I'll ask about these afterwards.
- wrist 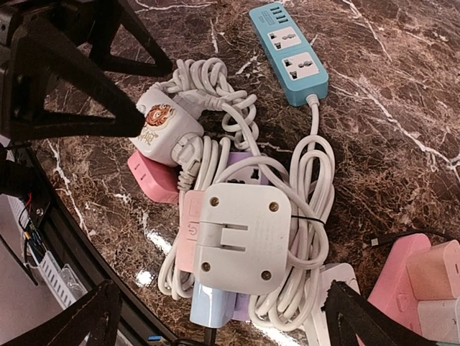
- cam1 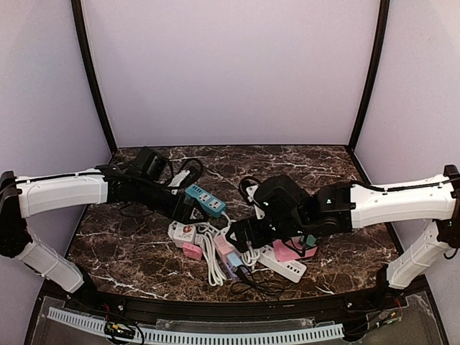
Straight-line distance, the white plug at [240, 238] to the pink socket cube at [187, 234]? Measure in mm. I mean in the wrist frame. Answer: 45 millimetres
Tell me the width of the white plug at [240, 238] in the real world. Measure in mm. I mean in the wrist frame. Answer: 54 millimetres
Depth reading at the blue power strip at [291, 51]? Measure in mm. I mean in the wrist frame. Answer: 254 millimetres
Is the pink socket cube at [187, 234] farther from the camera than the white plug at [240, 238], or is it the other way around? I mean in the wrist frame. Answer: the pink socket cube
